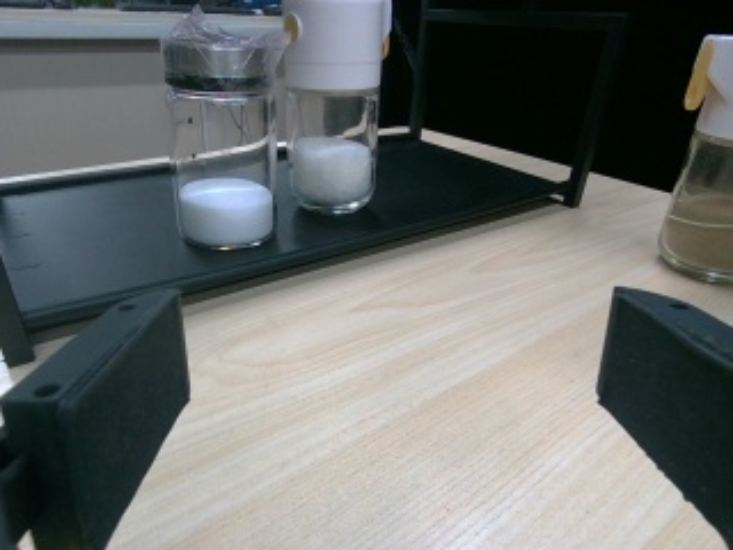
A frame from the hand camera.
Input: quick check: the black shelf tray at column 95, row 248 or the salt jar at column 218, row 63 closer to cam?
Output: The salt jar
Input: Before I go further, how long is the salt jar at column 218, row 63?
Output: 10.9cm
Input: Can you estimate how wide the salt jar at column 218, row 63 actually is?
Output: 5.3cm
